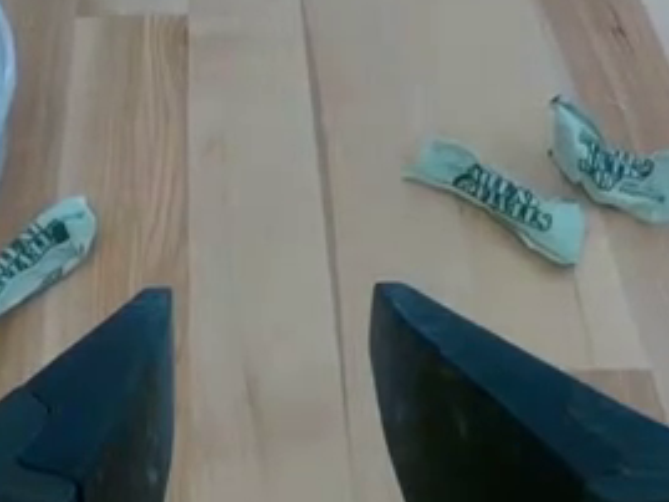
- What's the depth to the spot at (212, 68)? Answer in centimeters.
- Looks like 29.1 centimeters.
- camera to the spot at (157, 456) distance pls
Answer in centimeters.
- Somewhere near 8.8 centimeters.
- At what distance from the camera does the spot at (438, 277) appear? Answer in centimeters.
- 26.1 centimeters from the camera.
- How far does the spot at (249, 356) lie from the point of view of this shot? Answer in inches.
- 9.5 inches or so.
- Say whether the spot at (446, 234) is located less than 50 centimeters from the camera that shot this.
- Yes.
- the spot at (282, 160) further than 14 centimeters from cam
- Yes.
